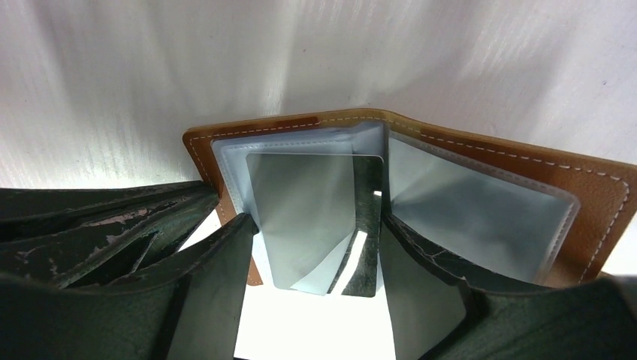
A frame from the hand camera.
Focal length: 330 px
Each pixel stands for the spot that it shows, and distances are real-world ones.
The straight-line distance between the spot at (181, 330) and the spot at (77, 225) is 51 millimeters.
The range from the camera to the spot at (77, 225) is 94 millimeters.
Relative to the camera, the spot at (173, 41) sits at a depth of 113 millimeters.
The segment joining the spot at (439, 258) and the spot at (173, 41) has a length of 112 millimeters.
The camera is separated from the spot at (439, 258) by 90 millimeters.
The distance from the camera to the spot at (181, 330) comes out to 70 millimeters.
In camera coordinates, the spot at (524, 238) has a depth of 121 millimeters.
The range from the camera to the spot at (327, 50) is 111 millimeters.
